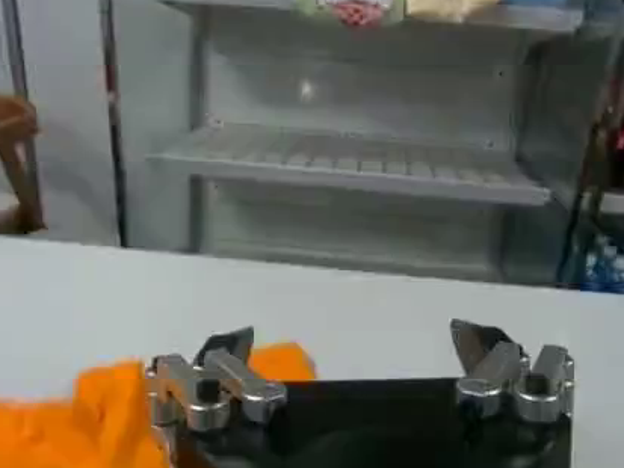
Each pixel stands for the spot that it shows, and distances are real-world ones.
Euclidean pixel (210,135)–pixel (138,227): 0.331 meters.
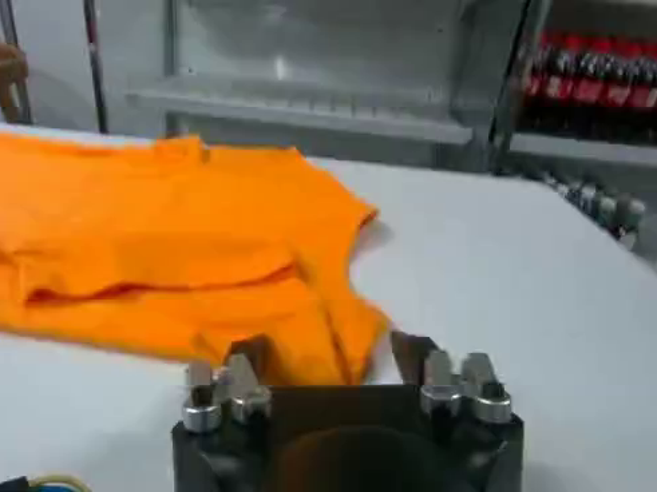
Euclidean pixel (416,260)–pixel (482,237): 0.089 meters.
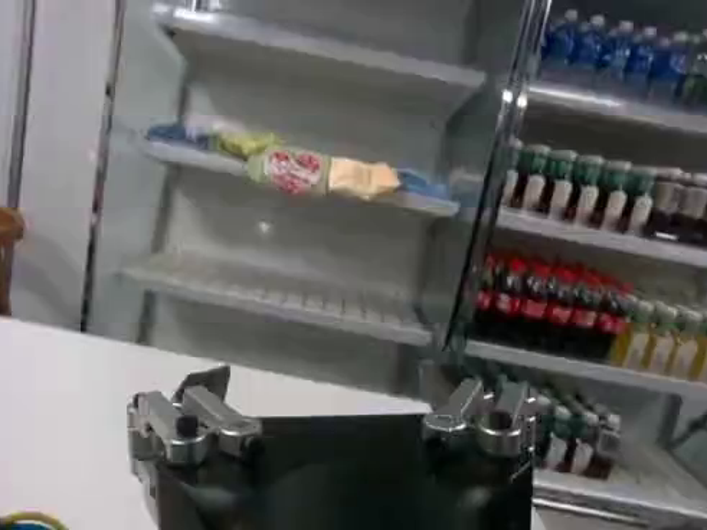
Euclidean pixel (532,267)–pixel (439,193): 0.342 meters.
